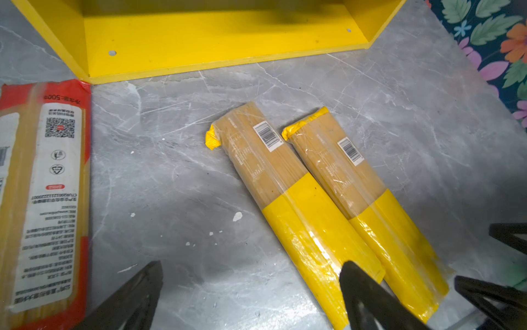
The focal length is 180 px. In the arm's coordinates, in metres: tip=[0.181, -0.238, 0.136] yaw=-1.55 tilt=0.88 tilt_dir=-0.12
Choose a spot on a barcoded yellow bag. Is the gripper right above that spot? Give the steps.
Barcoded yellow bag: pixel (317, 236)
Where the gripper would land: (231, 261)
Offset right in the image ≈ 0.092 m
Offset up in the image ≈ 0.023 m
Image right, in the arm's axes = (cos(yaw), sin(yaw)) = (cos(-1.55), sin(-1.55)) = (0.021, -1.000)
Image up, in the arm's axes = (-sin(yaw), cos(yaw)) = (1.000, 0.021)
Move = offset right × image right + offset up × image up = 0.092 × (0.021, -1.000) + 0.023 × (1.000, 0.021) = (0.025, -0.092) m
Target = tip + move = (0.181, -0.238) + (0.025, -0.092) = (0.206, -0.330) m
Length of the move = √(0.025² + (-0.092)²) = 0.095 m
Lined up (within 0.02 m)? 0.095 ≥ 0.02, so no
